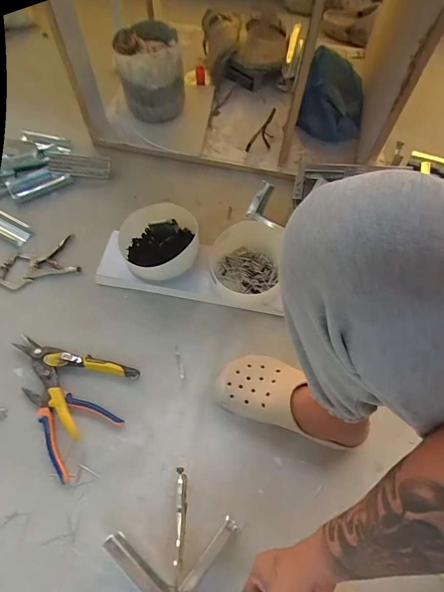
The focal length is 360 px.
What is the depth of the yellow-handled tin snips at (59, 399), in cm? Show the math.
Opposite edges: (14, 344), (139, 375)
True span ≈ 22.8 cm
Span in pixels = √((139 − 14)² + (375 − 344)²) = 129 px
Distance = focal length × true span ÷ span in pixels = 360 × 22.8 ÷ 129 = 63.6 cm
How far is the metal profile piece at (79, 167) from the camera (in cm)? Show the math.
Opposite edges: (48, 162), (111, 169)
True span ≈ 15.6 cm
Span in pixels = √((111 − 48)² + (169 − 162)²) = 63 px
Distance = focal length × true span ÷ span in pixels = 360 × 15.6 ÷ 63 = 89.1 cm
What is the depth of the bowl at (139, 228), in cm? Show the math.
Opposite edges: (117, 242), (199, 242)
True span ≈ 16.6 cm
Span in pixels = 199 − 117 = 82 px
Distance = focal length × true span ÷ span in pixels = 360 × 16.6 ÷ 82 = 72.9 cm
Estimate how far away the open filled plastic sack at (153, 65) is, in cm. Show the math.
Opposite edges: (141, 21), (161, 123)
True span ≈ 25.5 cm
Span in pixels = √((161 − 141)² + (123 − 21)²) = 104 px
Distance = focal length × true span ÷ span in pixels = 360 × 25.5 ÷ 104 = 88.3 cm
